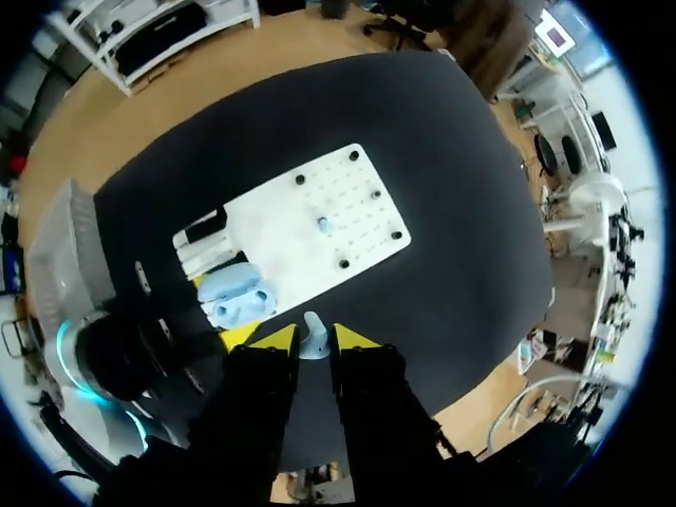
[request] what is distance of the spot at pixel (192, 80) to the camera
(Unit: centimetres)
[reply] 98.9 cm from the camera.
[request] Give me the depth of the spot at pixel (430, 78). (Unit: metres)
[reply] Maybe 0.315 m.
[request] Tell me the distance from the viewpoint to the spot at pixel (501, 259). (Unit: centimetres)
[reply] Around 31.3 cm.
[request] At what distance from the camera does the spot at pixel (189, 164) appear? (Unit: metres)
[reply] It's about 0.275 m away.
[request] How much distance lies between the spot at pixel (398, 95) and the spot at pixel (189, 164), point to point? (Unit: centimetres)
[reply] The distance is about 35.8 cm.
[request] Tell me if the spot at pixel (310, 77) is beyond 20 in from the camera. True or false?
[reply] false
